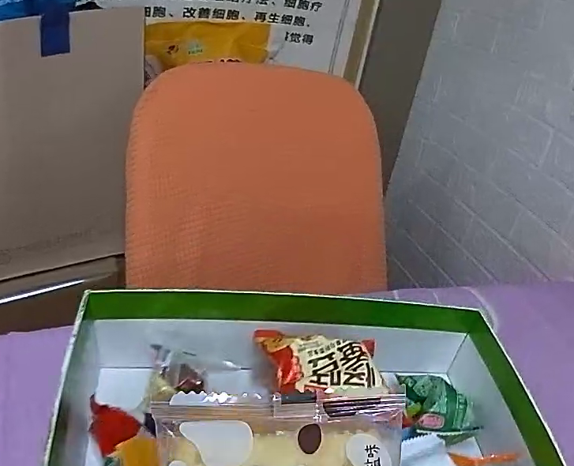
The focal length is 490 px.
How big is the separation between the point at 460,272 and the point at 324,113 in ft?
1.52

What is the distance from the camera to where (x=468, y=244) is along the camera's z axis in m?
0.92

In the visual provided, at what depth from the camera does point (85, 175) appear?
2.147 feet

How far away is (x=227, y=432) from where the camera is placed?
0.364ft

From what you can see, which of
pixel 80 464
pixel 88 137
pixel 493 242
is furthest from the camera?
pixel 493 242

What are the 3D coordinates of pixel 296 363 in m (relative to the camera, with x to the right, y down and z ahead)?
(0.006, 0.079, 0.288)

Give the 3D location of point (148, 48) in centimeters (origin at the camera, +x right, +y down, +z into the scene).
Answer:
(-23.5, -34.3, 80.5)

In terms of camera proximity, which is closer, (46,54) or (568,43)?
(46,54)

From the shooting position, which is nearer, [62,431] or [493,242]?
[62,431]

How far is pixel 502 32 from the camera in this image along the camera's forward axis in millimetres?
797

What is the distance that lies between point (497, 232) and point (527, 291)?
0.34 metres

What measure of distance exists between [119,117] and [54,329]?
38.6cm

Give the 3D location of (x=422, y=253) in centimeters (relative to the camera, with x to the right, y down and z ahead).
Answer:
(29.9, 3.5, 105.7)

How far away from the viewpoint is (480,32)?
33.50 inches

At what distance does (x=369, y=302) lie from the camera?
0.33 meters

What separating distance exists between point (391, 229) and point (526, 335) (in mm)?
727

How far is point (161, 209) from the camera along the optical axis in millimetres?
597

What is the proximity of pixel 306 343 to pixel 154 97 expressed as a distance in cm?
40.9

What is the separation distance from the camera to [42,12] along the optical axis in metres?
0.55

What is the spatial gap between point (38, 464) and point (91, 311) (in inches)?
4.07

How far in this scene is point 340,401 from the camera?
0.395 ft

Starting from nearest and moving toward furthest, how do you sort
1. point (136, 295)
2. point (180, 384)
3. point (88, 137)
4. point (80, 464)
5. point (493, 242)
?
point (80, 464) → point (180, 384) → point (136, 295) → point (88, 137) → point (493, 242)

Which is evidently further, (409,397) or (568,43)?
(568,43)
